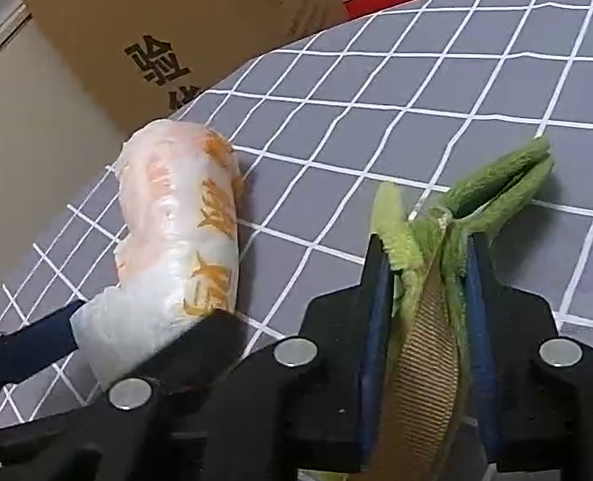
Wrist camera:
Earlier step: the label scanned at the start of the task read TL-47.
Determine whether the spot at pixel x=76, y=88 or the tan strap at x=399, y=442 is closer to the camera. Answer: The tan strap at x=399, y=442
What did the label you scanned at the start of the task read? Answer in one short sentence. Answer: The label read TL-47.
How far from the camera would you say the spot at pixel x=544, y=121 is in centimeters? Answer: 18.4 centimetres
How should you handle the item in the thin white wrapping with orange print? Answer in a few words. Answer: Grip gently to avoid tearing it.
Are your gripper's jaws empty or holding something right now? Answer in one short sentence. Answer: They are holding something.
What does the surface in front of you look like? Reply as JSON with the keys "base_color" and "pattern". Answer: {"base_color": "grey", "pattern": "white grid lines"}
From the viewpoint of this shot, is the spot at pixel x=113, y=325 under 40 centimetres away? Answer: Yes
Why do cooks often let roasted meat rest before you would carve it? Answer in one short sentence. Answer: Resting helps the meat keep its juices when it is cut.
